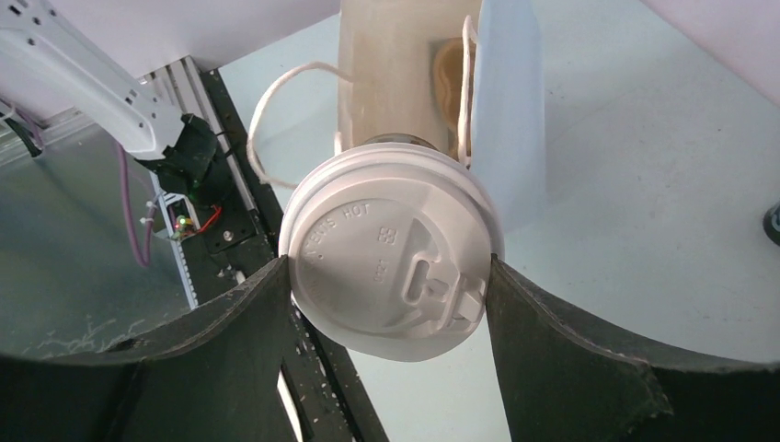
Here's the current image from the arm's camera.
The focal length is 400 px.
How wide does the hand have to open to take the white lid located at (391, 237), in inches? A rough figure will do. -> 3
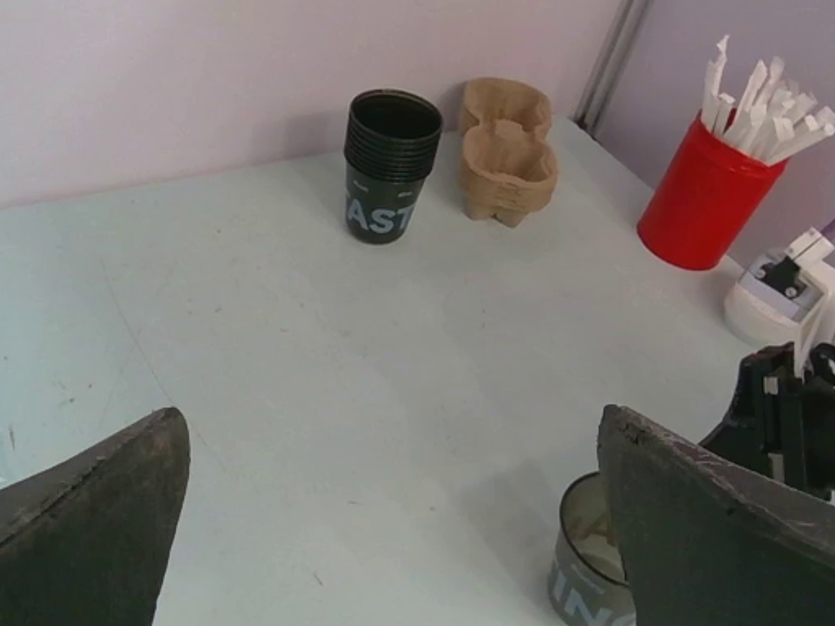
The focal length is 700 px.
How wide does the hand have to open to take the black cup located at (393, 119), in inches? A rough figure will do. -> 3
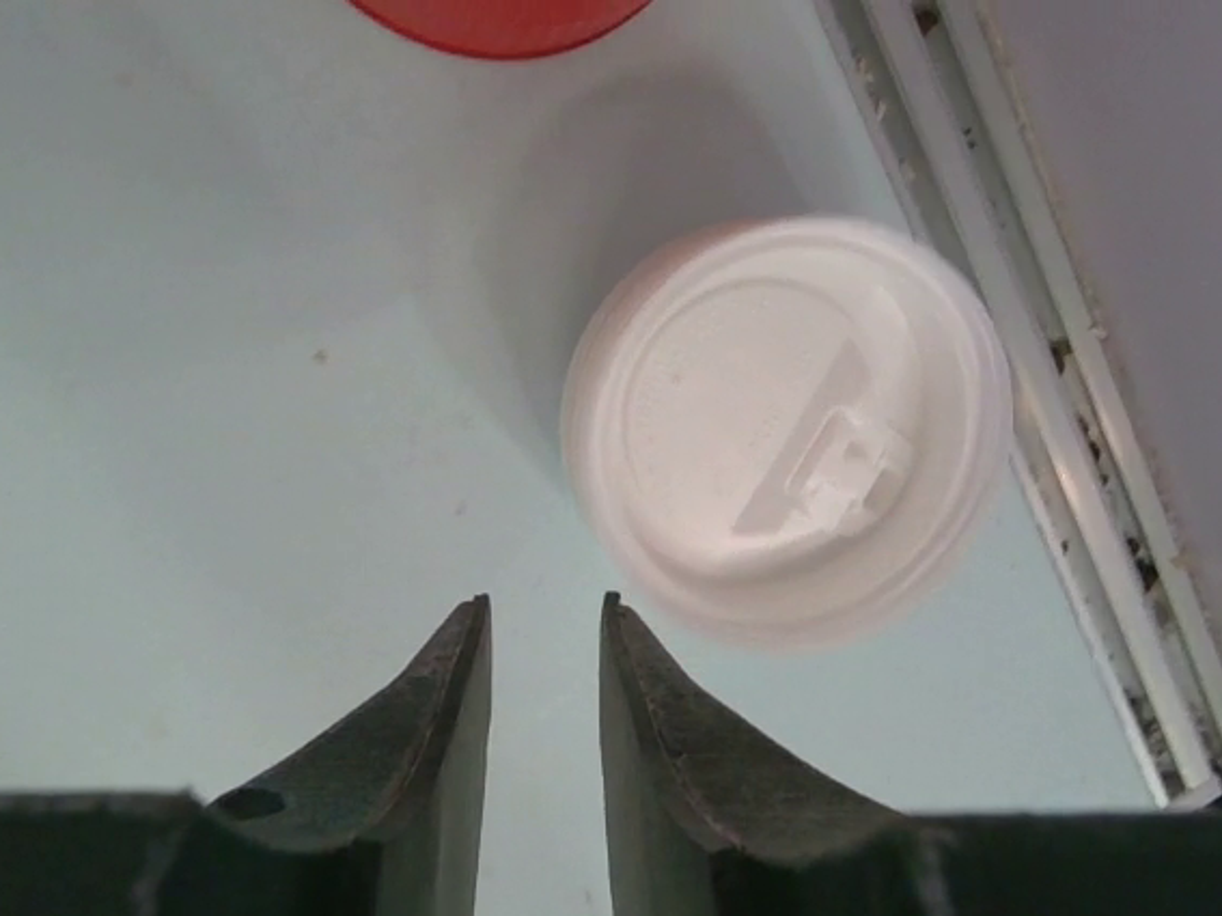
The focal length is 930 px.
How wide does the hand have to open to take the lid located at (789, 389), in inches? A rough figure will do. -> 4
